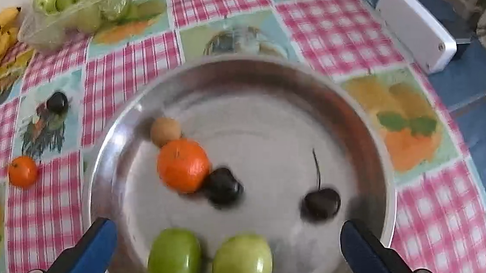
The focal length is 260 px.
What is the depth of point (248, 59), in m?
0.223
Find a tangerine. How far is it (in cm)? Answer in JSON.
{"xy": [183, 170], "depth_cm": 18.7}
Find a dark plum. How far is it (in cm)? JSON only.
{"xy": [225, 187], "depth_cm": 18.7}
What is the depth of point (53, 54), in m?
0.322
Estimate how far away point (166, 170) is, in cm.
18.9
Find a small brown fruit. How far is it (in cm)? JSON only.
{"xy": [165, 131], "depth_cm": 21.9}
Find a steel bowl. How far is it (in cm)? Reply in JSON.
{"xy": [341, 116], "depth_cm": 20.1}
